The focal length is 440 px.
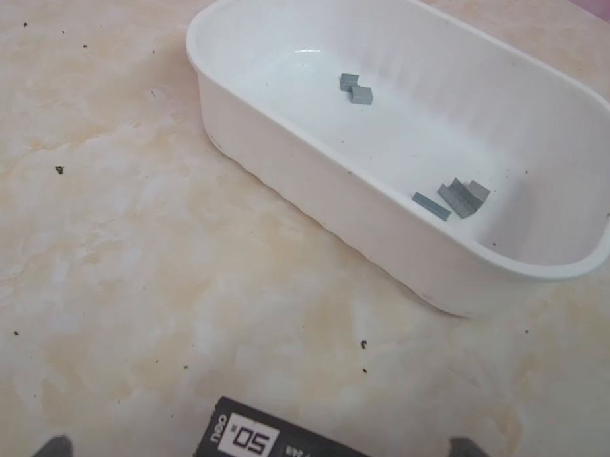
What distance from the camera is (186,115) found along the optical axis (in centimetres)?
30.5

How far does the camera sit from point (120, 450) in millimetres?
186

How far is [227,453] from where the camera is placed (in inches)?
6.39

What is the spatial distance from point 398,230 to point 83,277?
0.162m

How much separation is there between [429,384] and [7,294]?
216 millimetres

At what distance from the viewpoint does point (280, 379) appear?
0.217m

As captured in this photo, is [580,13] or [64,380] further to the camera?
[580,13]

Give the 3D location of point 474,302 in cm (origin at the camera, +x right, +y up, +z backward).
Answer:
(8.1, -3.4, -23.0)

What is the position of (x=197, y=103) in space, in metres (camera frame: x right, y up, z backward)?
(-0.079, 0.085, -0.314)

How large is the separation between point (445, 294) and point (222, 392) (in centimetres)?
11.9

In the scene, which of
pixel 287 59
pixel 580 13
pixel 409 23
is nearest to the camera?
pixel 409 23

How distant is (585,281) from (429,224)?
14.7cm

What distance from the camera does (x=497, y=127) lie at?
0.322m

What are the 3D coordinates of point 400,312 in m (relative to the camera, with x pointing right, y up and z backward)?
(0.050, -0.042, -0.251)

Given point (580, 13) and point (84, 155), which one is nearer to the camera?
point (84, 155)

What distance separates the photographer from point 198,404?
0.203 m

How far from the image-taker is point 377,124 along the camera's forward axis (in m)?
0.331

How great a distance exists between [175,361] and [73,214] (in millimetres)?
102

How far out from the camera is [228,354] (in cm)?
21.8

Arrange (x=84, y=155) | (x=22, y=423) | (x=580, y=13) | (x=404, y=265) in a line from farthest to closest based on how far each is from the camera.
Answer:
(x=580, y=13)
(x=84, y=155)
(x=404, y=265)
(x=22, y=423)

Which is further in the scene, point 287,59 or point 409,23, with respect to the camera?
point 287,59

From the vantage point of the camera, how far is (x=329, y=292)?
24.9 cm

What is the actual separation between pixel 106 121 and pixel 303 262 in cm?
16.2
